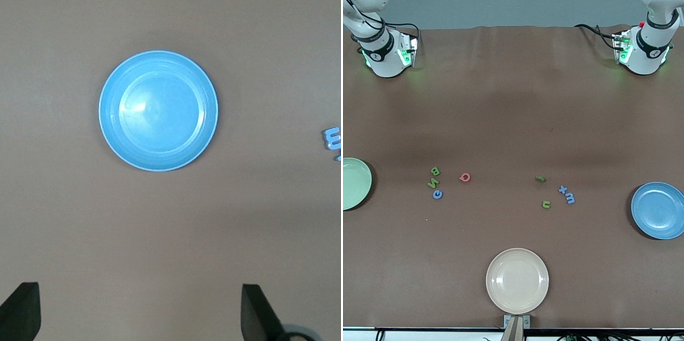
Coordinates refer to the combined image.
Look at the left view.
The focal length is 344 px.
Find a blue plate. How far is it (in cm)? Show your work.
Location: (157, 110)
Edge pixels: (158, 50), (158, 171)
Size in pixels = 171 - 50 = 121 px
True size ~ 19.8 cm
Distance = focal length * true size / size in pixels = 344 * 19.8 / 121 = 56.3 cm
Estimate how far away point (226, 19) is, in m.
0.57
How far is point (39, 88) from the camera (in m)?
0.60
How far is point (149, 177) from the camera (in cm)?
61.0
